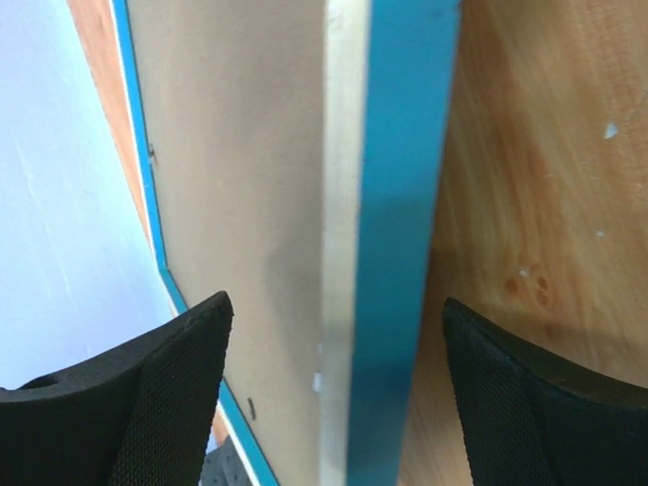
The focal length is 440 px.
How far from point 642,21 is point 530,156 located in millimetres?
42

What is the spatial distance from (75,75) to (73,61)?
0.017 m

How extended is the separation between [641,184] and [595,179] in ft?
0.037

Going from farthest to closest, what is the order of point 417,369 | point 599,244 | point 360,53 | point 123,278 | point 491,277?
1. point 123,278
2. point 417,369
3. point 491,277
4. point 599,244
5. point 360,53

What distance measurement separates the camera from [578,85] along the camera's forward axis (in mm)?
116

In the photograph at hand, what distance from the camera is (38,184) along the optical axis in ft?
1.548

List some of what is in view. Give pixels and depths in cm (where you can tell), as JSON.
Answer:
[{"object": "wooden desk", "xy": [599, 203], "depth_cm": 11.9}, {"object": "plain brown backing board", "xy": [225, 152]}]

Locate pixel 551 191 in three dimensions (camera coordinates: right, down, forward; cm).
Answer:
(6.9, -1.5, 12.9)

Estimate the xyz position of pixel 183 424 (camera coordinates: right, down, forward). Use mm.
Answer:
(-34, 44, 105)

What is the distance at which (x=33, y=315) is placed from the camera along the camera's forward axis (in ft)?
1.481

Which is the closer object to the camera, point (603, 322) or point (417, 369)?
point (603, 322)

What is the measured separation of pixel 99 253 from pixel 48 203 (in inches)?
2.89

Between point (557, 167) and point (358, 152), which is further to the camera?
point (557, 167)

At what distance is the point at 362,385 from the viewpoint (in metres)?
0.109

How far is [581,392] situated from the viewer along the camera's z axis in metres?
0.069

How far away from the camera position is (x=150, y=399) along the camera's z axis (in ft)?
0.286

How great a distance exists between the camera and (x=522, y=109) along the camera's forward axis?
0.129 metres

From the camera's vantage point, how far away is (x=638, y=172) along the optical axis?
110 millimetres
